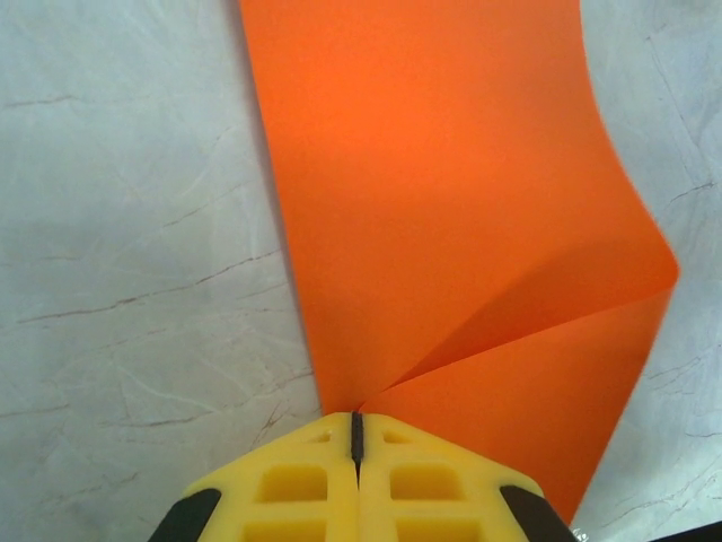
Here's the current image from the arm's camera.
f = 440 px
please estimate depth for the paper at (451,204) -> 0.106 meters.
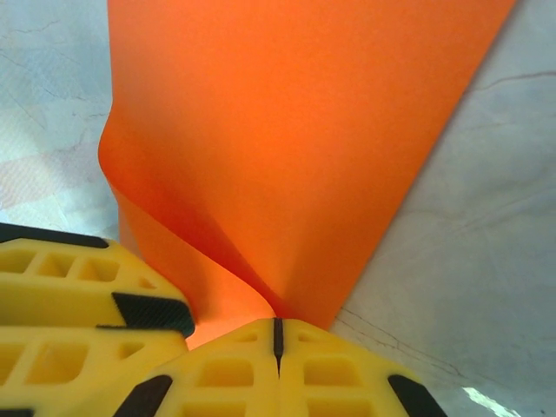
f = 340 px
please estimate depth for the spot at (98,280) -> 0.110 meters.
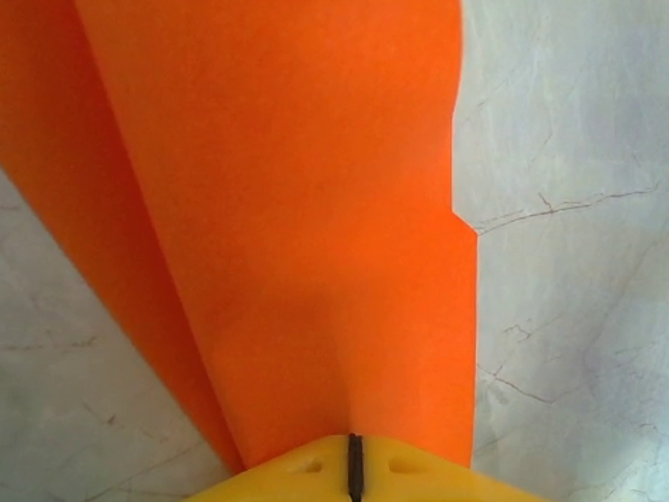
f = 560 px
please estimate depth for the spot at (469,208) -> 0.107 meters.
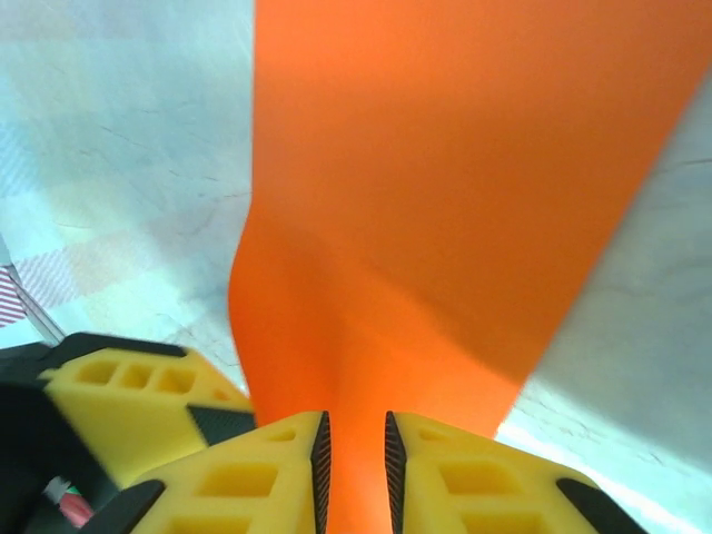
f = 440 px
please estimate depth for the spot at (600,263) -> 0.079 meters.
